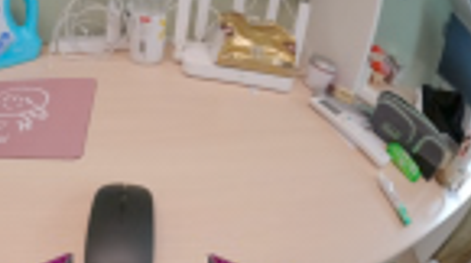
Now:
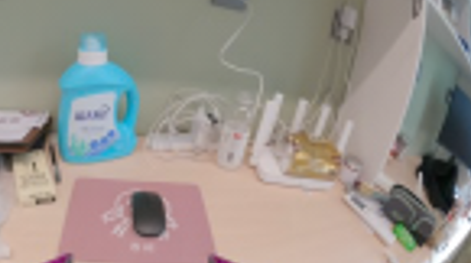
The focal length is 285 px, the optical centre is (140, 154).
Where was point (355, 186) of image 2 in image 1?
[328, 91]
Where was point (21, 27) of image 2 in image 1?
out of view
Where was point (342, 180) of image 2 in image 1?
[309, 82]
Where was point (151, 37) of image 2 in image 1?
out of view
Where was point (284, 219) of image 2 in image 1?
[207, 114]
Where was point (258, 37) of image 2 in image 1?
out of view
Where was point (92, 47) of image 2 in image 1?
out of view
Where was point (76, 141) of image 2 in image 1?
out of view
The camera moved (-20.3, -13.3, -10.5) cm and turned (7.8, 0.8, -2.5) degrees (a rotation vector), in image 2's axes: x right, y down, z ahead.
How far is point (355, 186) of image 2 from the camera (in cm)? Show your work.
Match in image 1: (328, 91)
Lens distortion: too large to triangulate
Depth by eye ~ 61.7 cm
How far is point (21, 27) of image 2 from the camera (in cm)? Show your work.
Match in image 1: out of view, so can't triangulate
Depth by eye ~ 57.5 cm
